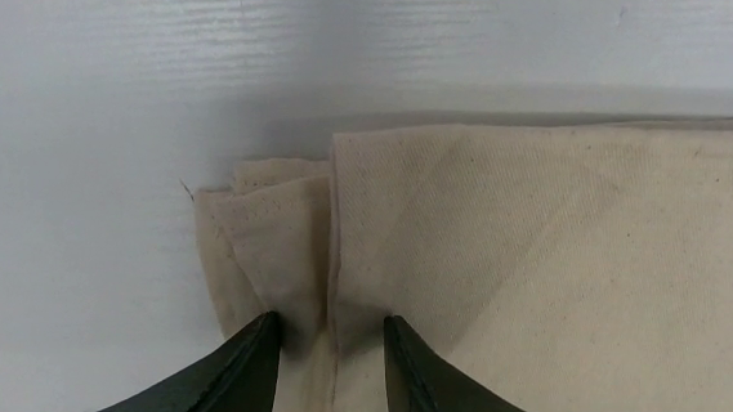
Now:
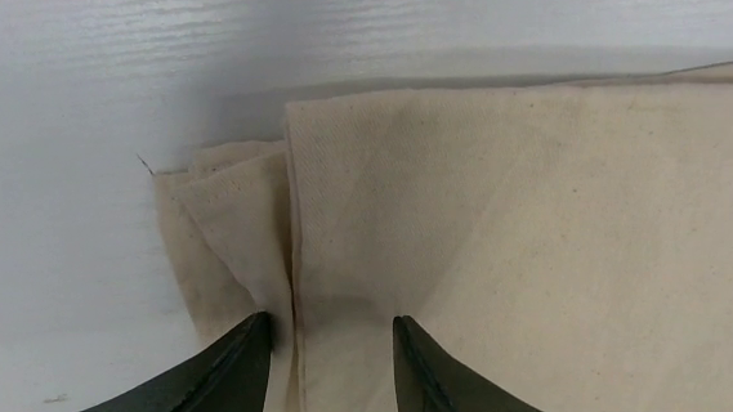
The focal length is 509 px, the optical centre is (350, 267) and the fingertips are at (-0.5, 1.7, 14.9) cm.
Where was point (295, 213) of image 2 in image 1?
[334, 240]
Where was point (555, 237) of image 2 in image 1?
[604, 282]
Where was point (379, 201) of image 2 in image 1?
[421, 236]
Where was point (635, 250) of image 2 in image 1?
[690, 301]
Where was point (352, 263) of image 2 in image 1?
[389, 293]
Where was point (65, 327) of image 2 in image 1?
[94, 341]
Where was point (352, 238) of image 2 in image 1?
[391, 272]
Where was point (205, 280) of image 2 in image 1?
[239, 297]
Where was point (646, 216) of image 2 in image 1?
[704, 267]
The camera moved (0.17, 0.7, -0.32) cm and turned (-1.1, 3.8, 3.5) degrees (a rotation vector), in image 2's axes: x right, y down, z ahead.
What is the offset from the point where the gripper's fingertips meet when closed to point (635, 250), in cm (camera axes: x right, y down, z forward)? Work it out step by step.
In image 1: (690, 301)
Lens distortion: small
Corrected for the turn = (690, 301) rotated by (1.1, -3.8, -3.5) degrees = (644, 271)
Shift in y = 271 − 250 = 21 px
Pixels from centre = 271 − 267 = 4 px
Depth = (focal length × move down − pixels from centre × move ahead) / shift = (509 × 0.7 − 4 × (-0.32)) / 21 = (356.3 − (-1.28)) / 21 = 357.58 / 21 = 17.0 cm
Right of the camera ≈ 9.7 cm
Down from the camera ≈ -0.6 cm
Offset = (right, down, depth) − fingertips = (9.7, -0.6, 17.0) − (-0.5, 1.7, 14.9) = (10.2, -2.3, 2.1) cm
Between the fingers? no
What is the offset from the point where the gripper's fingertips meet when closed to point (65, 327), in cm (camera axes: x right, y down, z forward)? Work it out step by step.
In image 1: (94, 341)
Lens distortion: small
Corrected for the turn = (94, 341) rotated by (1.1, -3.8, -3.5) degrees = (56, 351)
Shift in y = 351 − 327 = 24 px
Pixels from centre = 351 − 267 = 84 px
Depth = (focal length × move down − pixels from centre × move ahead) / shift = (509 × 0.7 − 84 × (-0.32)) / 24 = (356.3 − (-26.88)) / 24 = 383.18 / 24 = 16.0 cm
Right of the camera = (x − centre x) × depth / focal length = (65 − 350) × 16.0 / 509 = -9.0 cm
Down from the camera = (y − centre y) × depth / focal length = (327 − 267) × 16.0 / 509 = 1.9 cm
Offset = (right, down, depth) − fingertips = (-9.0, 1.9, 16.0) − (-0.5, 1.7, 14.9) = (-8.5, 0.2, 1.1) cm
Between the fingers? no
